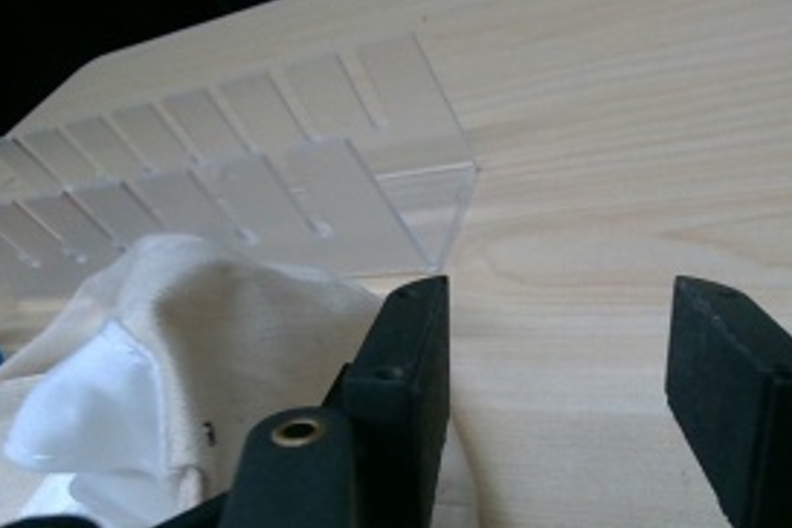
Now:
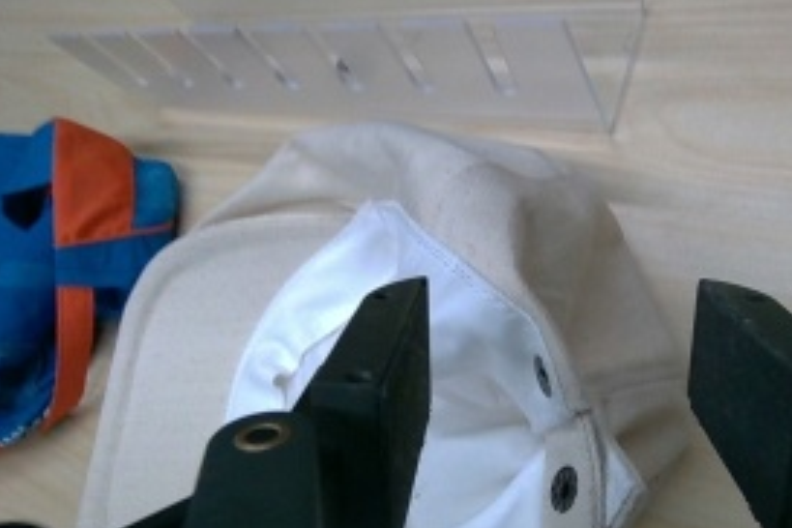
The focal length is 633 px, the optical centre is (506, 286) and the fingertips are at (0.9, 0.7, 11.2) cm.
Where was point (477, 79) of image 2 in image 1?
[291, 220]
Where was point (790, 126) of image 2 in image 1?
[607, 247]
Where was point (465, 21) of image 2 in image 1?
[264, 155]
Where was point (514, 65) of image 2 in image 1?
[315, 194]
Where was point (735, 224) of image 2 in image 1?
[556, 345]
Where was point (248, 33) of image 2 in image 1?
[74, 193]
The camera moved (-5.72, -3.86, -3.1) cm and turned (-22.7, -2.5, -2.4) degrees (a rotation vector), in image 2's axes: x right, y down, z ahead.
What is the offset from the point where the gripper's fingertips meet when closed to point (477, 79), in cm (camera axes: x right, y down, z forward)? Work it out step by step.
In image 1: (291, 220)
Lens distortion: small
With the camera's turn undone = (291, 220) rotated by (22.7, 2.5, 2.4) degrees = (304, -67)
Shift in x = 304 − 477 = -173 px
Pixels from centre = 304 − 506 = -202 px
Depth = (focal length × move right − pixels from centre × move ahead) / shift = (633 × (-5.72) − (-202) × (-3.1)) / (-173) = (-3620.76 − 626.2) / (-173) = -4246.96 / (-173) = 24.5 cm
Right of the camera = (x − centre x) × depth / focal length = (477 − 506) × 24.5 / 633 = -1.1 cm
Down from the camera = (y − centre y) × depth / focal length = (79 − 286) × 24.5 / 633 = -8.0 cm
From the fingertips = (right, down, depth) − fingertips = (-1.1, -8.0, 24.5) − (0.9, 0.7, 11.2) = (-2.0, -8.7, 13.3) cm
Between the fingers? no
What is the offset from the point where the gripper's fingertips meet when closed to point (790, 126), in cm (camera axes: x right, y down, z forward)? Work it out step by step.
In image 1: (607, 247)
Lens distortion: small
With the camera's turn undone = (607, 247) rotated by (22.7, 2.5, 2.4) degrees = (656, -22)
Shift in y = -22 − 126 = -148 px
Pixels from centre = -22 − 286 = -308 px
Depth = (focal length × move down − pixels from centre × move ahead) / shift = (633 × (-3.86) − (-308) × (-3.1)) / (-148) = (-2443.38 − 954.8) / (-148) = -3398.18 / (-148) = 23.0 cm
Right of the camera = (x − centre x) × depth / focal length = (790 − 506) × 23.0 / 633 = 10.3 cm
Down from the camera = (y − centre y) × depth / focal length = (126 − 286) × 23.0 / 633 = -5.8 cm
From the fingertips = (right, down, depth) − fingertips = (10.3, -5.8, 23.0) − (0.9, 0.7, 11.2) = (9.4, -6.5, 11.8) cm
Between the fingers? no
